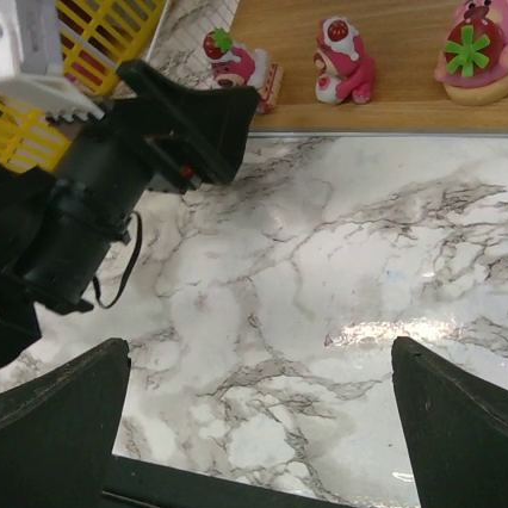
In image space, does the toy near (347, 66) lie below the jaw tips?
No.
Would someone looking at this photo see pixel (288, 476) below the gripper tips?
Yes.
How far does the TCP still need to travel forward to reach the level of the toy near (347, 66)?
The toy near (347, 66): 9.6 in.
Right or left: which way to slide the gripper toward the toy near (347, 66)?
Pretty sure it's right.
